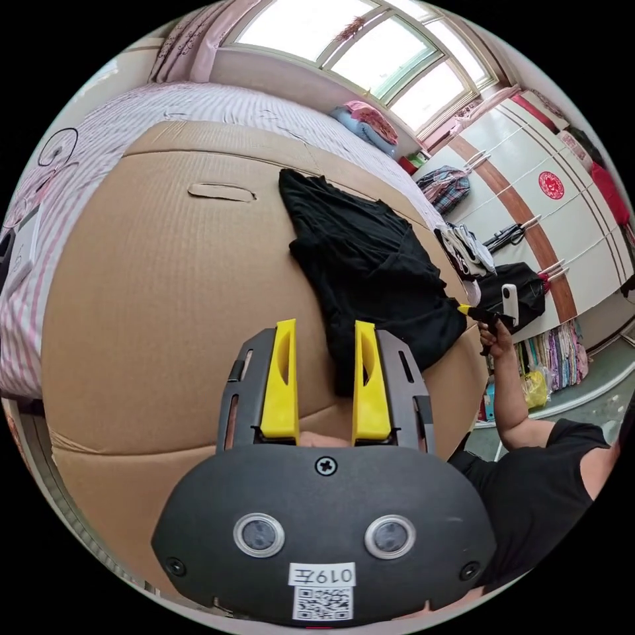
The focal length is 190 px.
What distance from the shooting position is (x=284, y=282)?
24.1 centimetres

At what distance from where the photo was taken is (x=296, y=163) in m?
0.394

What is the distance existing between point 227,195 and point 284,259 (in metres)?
0.159

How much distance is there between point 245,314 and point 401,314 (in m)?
0.272

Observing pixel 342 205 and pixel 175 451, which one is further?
pixel 342 205

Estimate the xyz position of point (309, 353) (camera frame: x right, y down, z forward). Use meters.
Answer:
(-0.013, 0.039, 0.221)

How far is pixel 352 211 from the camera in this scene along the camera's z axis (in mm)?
403

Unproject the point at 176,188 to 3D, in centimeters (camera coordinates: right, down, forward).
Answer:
(-23.2, -21.6, 20.0)

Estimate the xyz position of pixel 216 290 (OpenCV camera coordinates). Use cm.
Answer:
(-11.7, -3.5, 19.1)

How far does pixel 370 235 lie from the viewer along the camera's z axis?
1.284ft

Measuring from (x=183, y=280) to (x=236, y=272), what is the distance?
2.56 inches

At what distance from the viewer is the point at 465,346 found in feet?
1.662

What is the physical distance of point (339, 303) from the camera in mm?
255

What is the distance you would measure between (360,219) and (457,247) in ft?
2.553

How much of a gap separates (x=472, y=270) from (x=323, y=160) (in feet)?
2.940

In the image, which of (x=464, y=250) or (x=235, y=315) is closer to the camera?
(x=235, y=315)

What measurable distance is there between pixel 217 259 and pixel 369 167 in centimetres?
108.0

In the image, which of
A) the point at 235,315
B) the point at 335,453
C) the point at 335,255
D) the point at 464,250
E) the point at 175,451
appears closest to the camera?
the point at 335,453

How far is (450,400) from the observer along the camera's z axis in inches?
14.06

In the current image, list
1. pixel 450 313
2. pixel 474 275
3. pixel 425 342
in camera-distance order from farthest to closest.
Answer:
pixel 474 275 > pixel 450 313 > pixel 425 342

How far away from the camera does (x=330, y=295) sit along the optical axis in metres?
0.251

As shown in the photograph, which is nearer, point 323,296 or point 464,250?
point 323,296

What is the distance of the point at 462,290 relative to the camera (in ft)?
2.299
